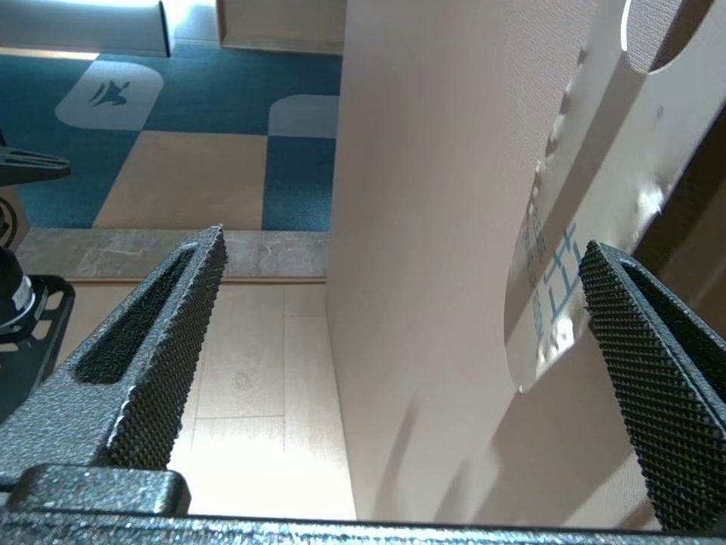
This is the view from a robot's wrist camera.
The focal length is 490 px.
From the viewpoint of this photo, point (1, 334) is 58 centimetres away.
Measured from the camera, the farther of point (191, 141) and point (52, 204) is point (191, 141).
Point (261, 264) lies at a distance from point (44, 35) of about 203 centimetres.
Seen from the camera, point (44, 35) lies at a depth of 247 centimetres.
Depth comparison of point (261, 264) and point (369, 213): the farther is point (261, 264).
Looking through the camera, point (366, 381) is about 82 centimetres away.
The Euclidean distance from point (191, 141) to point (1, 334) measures 154 centimetres.
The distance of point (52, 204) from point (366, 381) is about 135 centimetres.
